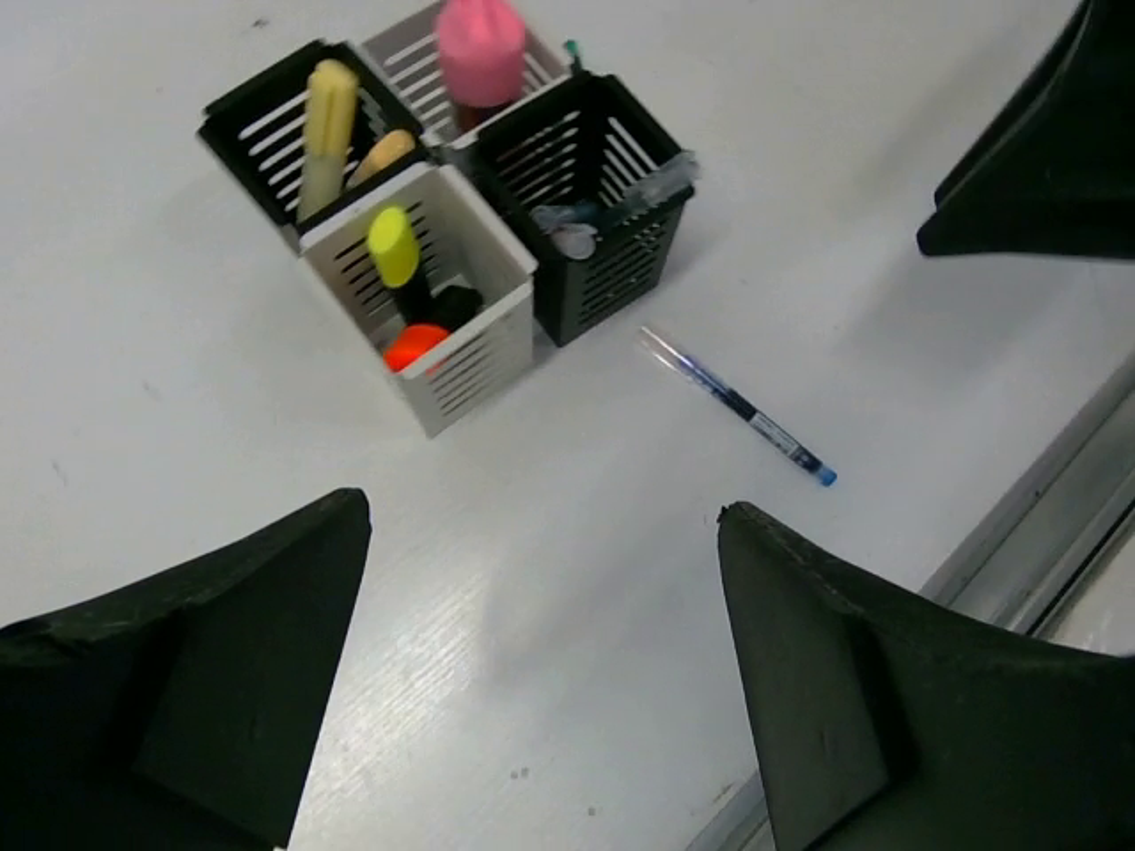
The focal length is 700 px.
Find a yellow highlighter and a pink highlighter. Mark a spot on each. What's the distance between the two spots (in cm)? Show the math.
Yellow highlighter: at (332, 84), depth ≈ 33.7 cm
Pink highlighter: at (483, 34), depth ≈ 31.4 cm
Difference in the image plane ≈ 7.7 cm
Depth difference = 33.7 - 31.4 = 2.3 cm
Straight-line distance = √(difference in the image plane² + depth difference²) = √(7.7² + 2.3²) = 8.0 cm
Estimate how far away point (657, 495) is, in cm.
39.3
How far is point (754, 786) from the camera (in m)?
0.356
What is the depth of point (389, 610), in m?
0.372
